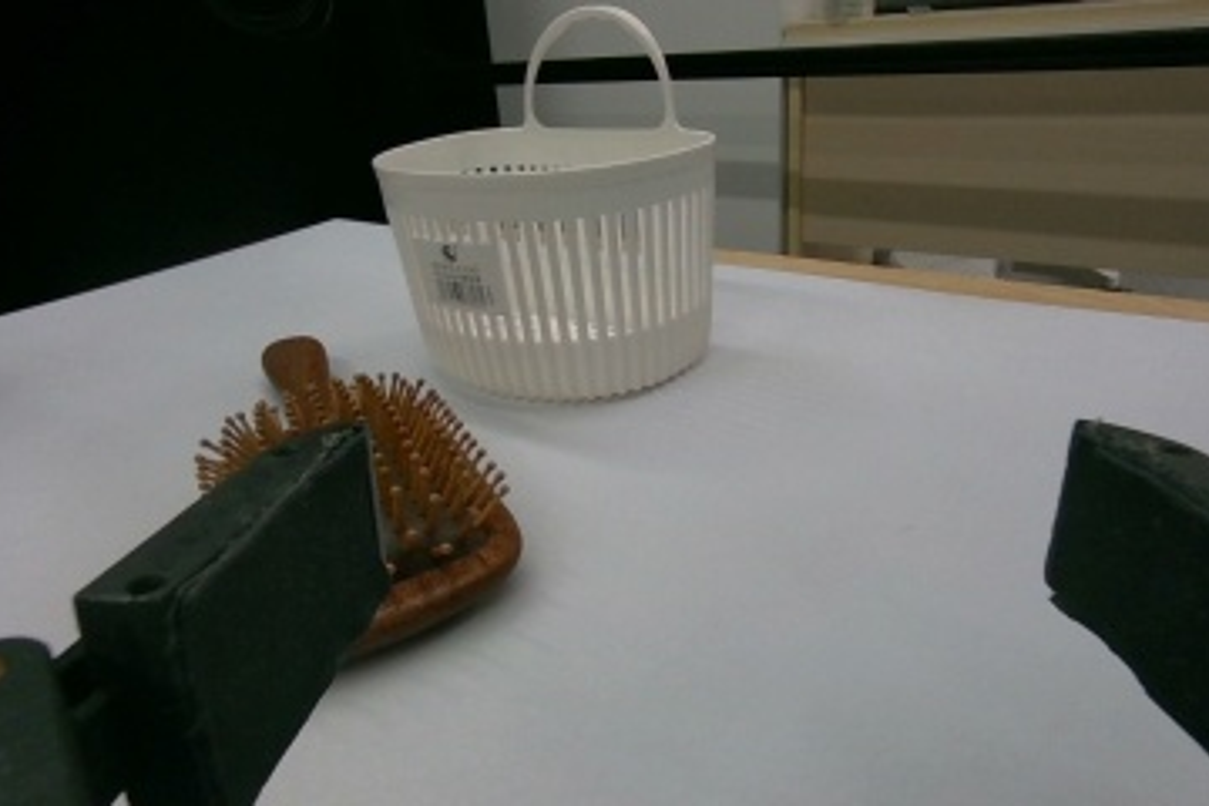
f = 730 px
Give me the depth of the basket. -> Estimated at 27.7 cm.
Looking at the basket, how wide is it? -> Roughly 14.2 cm.
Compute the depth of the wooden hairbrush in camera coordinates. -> Roughly 21.0 cm.
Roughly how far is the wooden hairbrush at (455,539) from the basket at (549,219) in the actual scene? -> It's about 12.9 cm.
